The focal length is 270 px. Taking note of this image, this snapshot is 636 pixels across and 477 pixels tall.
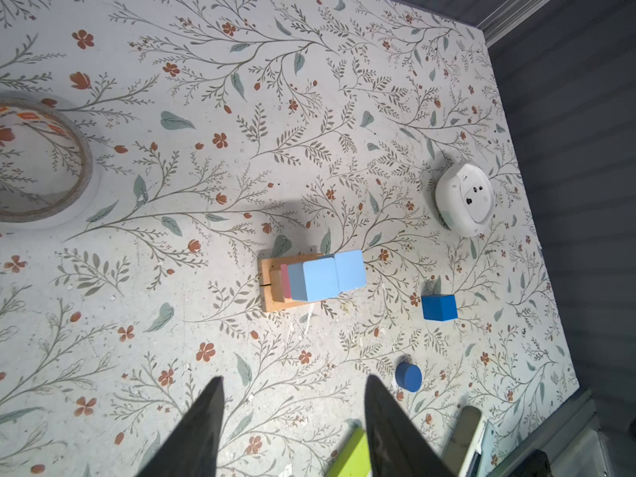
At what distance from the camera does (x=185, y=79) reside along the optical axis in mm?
270

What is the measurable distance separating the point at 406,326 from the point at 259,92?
1.097ft

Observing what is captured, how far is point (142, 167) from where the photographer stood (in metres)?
0.237

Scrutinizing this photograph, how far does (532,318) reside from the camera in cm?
52.5

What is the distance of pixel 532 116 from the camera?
0.604 meters

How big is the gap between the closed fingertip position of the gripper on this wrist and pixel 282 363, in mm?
199

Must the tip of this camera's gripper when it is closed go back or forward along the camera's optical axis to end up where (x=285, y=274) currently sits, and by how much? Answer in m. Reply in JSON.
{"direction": "forward", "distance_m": 0.142}

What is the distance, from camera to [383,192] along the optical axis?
0.389 meters

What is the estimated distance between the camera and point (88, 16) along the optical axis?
233mm

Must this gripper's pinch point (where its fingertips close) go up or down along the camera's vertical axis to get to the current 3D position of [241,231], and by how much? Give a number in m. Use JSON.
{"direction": "up", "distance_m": 0.057}

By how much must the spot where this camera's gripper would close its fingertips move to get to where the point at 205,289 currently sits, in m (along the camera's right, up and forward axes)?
(-0.100, 0.005, 0.156)

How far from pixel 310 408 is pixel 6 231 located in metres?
0.306

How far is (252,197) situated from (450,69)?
470mm

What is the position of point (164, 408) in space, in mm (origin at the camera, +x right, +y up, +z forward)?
(-133, -136, 219)

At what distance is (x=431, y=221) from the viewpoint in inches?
16.99

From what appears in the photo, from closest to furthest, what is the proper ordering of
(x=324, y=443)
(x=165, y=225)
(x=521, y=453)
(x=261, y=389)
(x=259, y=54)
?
(x=165, y=225), (x=261, y=389), (x=324, y=443), (x=259, y=54), (x=521, y=453)

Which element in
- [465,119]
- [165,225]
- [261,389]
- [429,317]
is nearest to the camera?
[165,225]

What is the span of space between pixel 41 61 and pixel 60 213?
0.134 meters

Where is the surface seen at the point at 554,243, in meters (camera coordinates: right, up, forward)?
(0.482, -0.009, 0.598)

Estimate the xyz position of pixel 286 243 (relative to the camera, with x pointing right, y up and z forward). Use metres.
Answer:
(-0.038, -0.005, 0.301)

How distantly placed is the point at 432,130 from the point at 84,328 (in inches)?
20.48

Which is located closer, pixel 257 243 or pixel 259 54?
pixel 257 243

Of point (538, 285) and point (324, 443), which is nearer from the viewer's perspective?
point (324, 443)

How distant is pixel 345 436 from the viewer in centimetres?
30.1

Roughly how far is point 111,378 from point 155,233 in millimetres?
117

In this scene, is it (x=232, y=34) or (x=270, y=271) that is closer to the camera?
(x=270, y=271)

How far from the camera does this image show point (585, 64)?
21.01 inches
